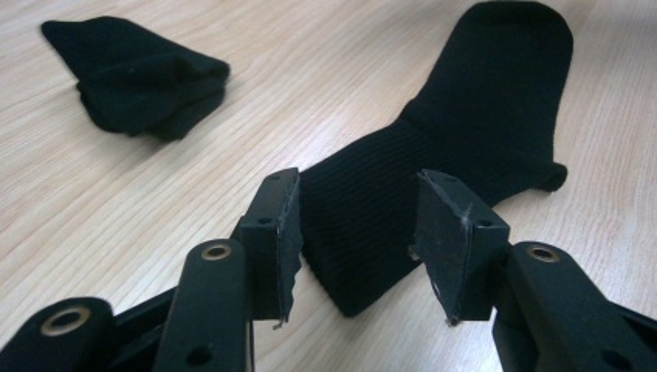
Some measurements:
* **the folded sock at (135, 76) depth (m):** 0.17
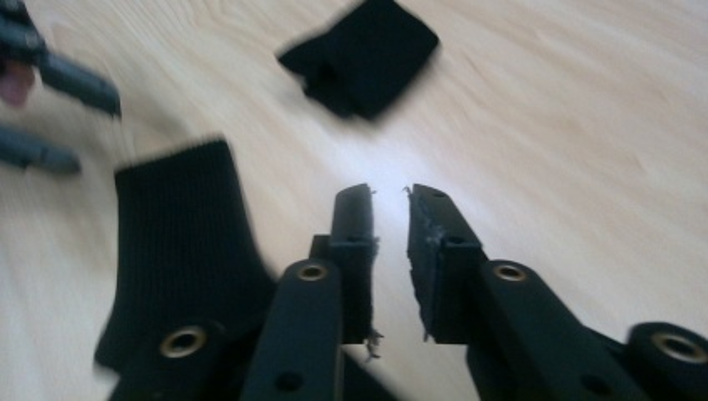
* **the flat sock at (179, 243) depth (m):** 0.21
